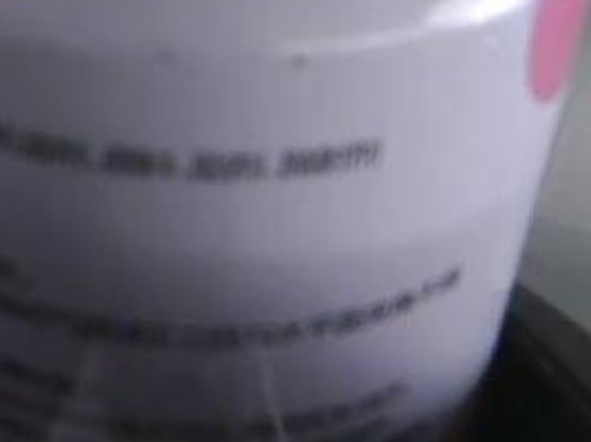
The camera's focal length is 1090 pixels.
- What's the camera's distance to the spot at pixel [507, 421] (millimetres)?
- 110 millimeters
- Tell me how far into the scene the spot at pixel [503, 317] sits, measured from the camera. I need it in millimetres.
- 112 millimeters
- Straight-line distance, the spot at pixel [503, 317] to the spot at pixel [36, 423] (millimetres)?
- 48 millimeters
- The spot at pixel [83, 365] vs the spot at pixel [494, 374], which is nearer the lens?
- the spot at pixel [83, 365]
- From where this photo was taken, how far away is the spot at pixel [558, 303] (millimetres)?
- 995 millimeters
- distance from camera to the spot at pixel [222, 286] (millimetres)?
- 79 millimeters
